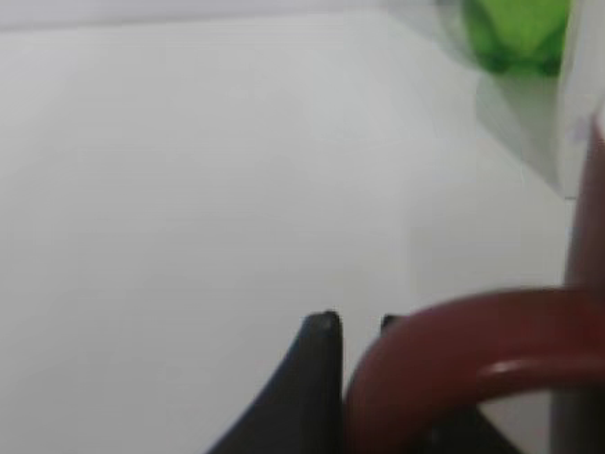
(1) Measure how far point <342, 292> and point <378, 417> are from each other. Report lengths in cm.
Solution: roughly 12.1 cm
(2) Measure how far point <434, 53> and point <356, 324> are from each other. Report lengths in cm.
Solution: roughly 17.4 cm
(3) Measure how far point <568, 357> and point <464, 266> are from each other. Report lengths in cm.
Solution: roughly 13.2 cm
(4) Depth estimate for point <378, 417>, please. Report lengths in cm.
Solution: roughly 8.1 cm
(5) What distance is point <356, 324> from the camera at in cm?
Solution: roughly 19.2 cm
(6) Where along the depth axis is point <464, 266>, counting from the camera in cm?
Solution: roughly 20.5 cm
